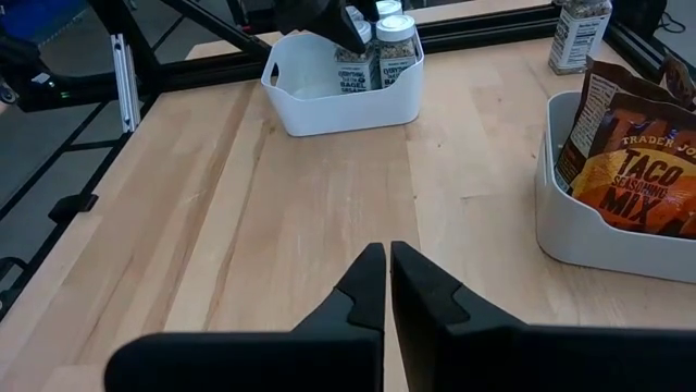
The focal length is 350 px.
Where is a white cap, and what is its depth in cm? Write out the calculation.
Position in the image: (395, 26)
Edges: (376, 28), (414, 28)
Apparent size = 414 - 376 = 38 px
Actual size ≈ 4.3 cm
Distance = focal length × actual size / apparent size = 350 × 4.3 / 38 = 39.6 cm
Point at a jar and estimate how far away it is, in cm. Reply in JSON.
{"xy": [585, 43], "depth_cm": 43.2}
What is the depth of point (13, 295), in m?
0.36
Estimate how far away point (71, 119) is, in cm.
243.5
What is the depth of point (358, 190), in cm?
38.9
